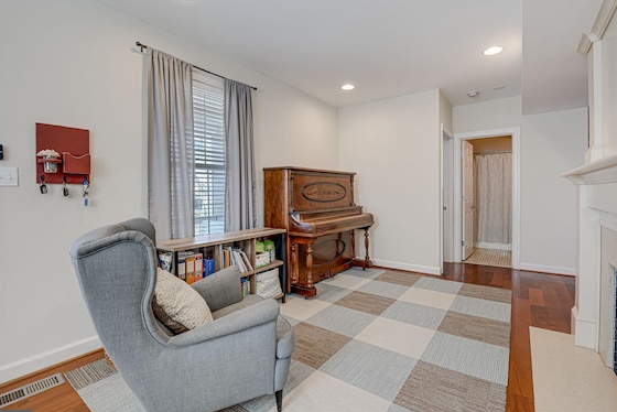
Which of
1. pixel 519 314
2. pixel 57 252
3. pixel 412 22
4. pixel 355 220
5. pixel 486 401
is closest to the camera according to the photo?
pixel 486 401

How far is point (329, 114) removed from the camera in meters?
4.72

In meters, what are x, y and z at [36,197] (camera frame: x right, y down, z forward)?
(-1.79, -0.06, 1.93)

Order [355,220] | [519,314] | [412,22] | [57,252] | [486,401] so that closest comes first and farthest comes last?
[486,401], [57,252], [412,22], [519,314], [355,220]

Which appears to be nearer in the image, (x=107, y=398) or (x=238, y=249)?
(x=107, y=398)

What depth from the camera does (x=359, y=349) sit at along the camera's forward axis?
2.22 meters

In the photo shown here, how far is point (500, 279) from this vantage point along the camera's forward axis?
12.9 feet

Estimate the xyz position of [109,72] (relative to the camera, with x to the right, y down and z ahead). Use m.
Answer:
(-1.52, -1.02, 2.21)

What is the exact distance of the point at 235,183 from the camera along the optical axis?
3.09 m

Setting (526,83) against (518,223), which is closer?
(526,83)

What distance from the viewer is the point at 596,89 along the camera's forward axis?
2.01 meters

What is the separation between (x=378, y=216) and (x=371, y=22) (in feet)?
9.29

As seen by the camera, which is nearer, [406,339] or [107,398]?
[107,398]

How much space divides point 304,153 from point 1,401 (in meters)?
3.54

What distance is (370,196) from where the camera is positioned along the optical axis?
4657 mm

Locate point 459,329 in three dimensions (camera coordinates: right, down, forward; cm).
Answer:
(129, 105, 251)

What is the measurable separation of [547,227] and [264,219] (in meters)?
3.99

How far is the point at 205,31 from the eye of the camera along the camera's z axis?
2.54m

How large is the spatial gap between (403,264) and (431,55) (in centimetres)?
281

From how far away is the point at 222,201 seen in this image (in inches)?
121

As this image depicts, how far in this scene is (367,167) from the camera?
4675mm

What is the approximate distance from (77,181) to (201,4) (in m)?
1.57

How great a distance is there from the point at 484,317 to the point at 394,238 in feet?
6.00
